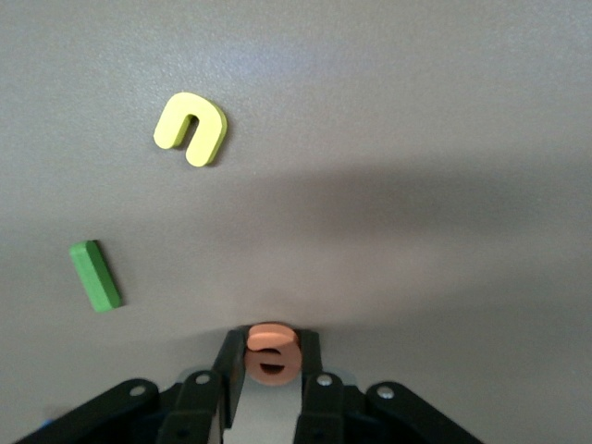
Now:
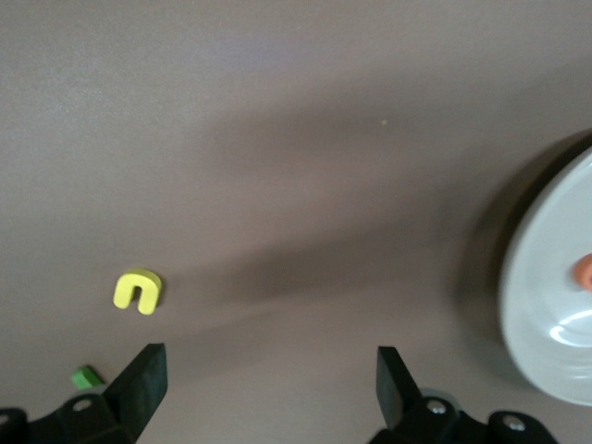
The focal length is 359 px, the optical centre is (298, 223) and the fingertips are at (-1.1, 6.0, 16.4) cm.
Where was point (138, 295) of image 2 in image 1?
[191, 132]
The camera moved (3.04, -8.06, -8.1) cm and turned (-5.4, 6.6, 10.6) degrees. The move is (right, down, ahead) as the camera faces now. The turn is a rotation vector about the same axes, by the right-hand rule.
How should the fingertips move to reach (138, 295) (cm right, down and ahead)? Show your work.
Same point in image 1: (191, 132)
Lens distortion: small
With the camera's turn undone = (191, 132) rotated by (5.4, -6.6, -10.6) degrees = (121, 117)
Shift in y = 117 - 295 = -178 px
Pixels from centre = 117 - 223 = -106 px
Depth = (focal length × move down - pixels from centre × move ahead) / shift = (359 × (-8.06) - (-106) × (-8.1)) / (-178) = (-2893.54 - 858.6) / (-178) = -3752.14 / (-178) = 21.1 cm
Right of the camera = (x - centre x) × depth / focal length = (138 - 298) × 21.1 / 359 = -9.4 cm
Down from the camera = (y - centre y) × depth / focal length = (295 - 223) × 21.1 / 359 = 4.2 cm
Offset = (right, down, depth) - fingertips = (-9.4, 4.2, 21.1) - (-1.1, 6.0, 16.4) = (-8.3, -1.8, 4.7) cm
Would the fingertips close on that exact spot? no
